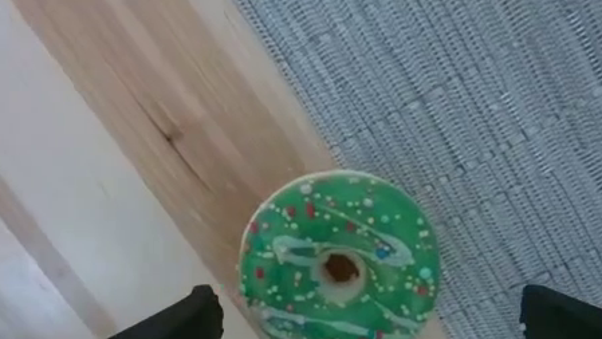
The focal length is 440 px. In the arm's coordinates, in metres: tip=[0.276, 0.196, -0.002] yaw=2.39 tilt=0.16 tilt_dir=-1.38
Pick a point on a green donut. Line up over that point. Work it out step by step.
Green donut: at (338, 269)
Going straight down, the gripper lands at: (374, 301)
Gap right in the picture ≈ -0.009 m
Gap up in the picture ≈ 0.009 m
Picture right, in the arm's axes = (cos(yaw), sin(yaw)) = (cos(2.39), sin(2.39)) = (-0.731, 0.683)
Picture up, in the arm's axes = (-sin(yaw), cos(yaw)) = (-0.683, -0.731)
Move = gap right * picture right + gap up * picture up = -0.009 * (-0.731, 0.683) + 0.009 * (-0.683, -0.731) = (0.000, -0.013) m
New position = tip + move = (0.276, 0.196) + (0.000, -0.013) = (0.276, 0.183) m
Distance to move = sqrt(0.000^2 + (-0.013)^2) = 0.013 m
Lined up to begin with (within 0.02 m)? 0.013 < 0.02, so yes
